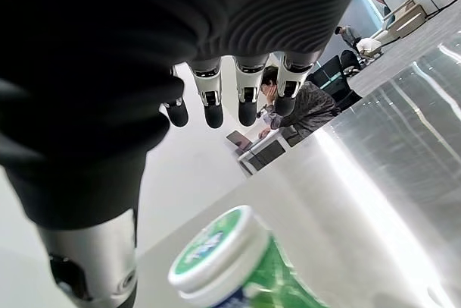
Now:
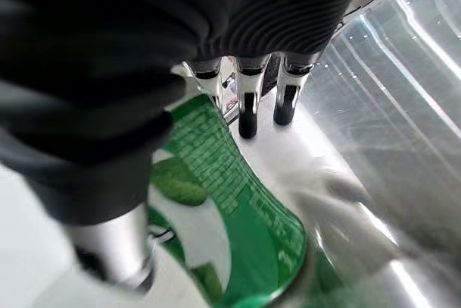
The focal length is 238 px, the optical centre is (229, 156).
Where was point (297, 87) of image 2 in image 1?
on the gripper
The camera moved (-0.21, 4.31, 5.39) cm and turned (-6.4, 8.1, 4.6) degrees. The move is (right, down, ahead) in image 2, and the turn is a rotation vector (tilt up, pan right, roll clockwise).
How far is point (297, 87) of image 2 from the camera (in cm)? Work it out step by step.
Same point in image 1: it moves with the camera, so can't triangulate
Depth by eye ≈ 13.9 cm
